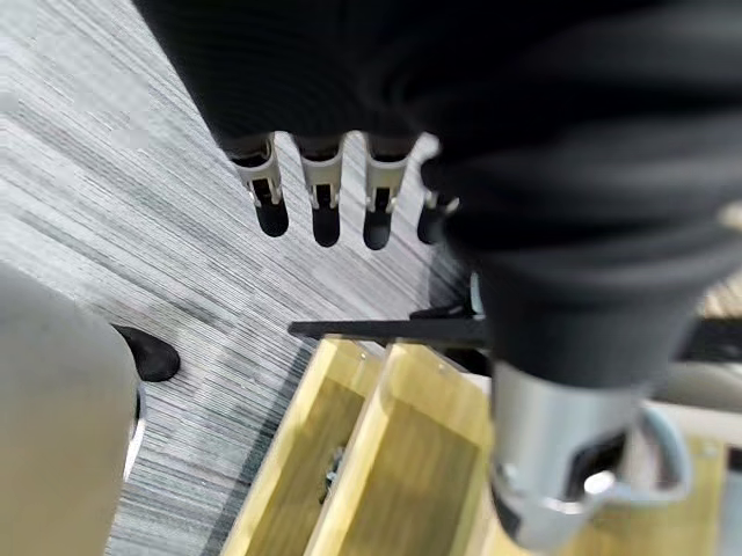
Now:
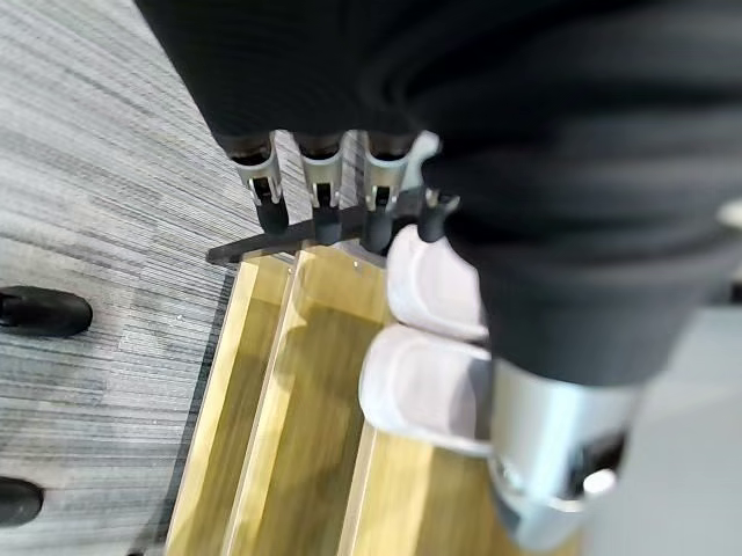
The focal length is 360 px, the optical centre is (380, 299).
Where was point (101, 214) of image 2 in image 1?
[213, 277]
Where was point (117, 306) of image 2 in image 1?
[204, 359]
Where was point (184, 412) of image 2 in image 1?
[232, 480]
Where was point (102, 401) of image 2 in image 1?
[165, 449]
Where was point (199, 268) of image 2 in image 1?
[279, 337]
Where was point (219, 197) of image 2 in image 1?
[307, 275]
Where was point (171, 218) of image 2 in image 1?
[266, 288]
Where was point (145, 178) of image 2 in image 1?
[254, 252]
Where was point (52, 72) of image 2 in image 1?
[207, 158]
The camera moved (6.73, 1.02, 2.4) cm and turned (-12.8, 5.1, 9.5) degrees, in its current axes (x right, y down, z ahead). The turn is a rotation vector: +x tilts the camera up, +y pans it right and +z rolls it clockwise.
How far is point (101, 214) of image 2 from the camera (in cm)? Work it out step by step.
Same point in image 1: (213, 277)
Lens distortion: small
Corrected for the turn = (213, 277) rotated by (12.8, -5.1, -9.5) degrees = (158, 225)
Parallax in x = 158 − 101 = 57 px
Pixels from centre = 158 − 380 = -222 px
Depth = (focal length × move right − pixels from centre × move ahead) ÷ parallax = (360 × 6.73 − (-222) × 2.4) ÷ 57 = (2422.8 − (-532.8)) ÷ 57 = 2955.6 ÷ 57 = 51.9 cm
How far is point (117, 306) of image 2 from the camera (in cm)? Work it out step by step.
Same point in image 1: (204, 359)
Lens distortion: small
Corrected for the turn = (204, 359) rotated by (12.8, -5.1, -9.5) degrees = (173, 311)
Parallax in x = 173 − 117 = 56 px
Pixels from centre = 173 − 380 = -207 px
Depth = (focal length × move right − pixels from centre × move ahead) ÷ parallax = (360 × 6.73 − (-207) × 2.4) ÷ 56 = (2422.8 − (-496.8)) ÷ 56 = 2919.6 ÷ 56 = 52.1 cm
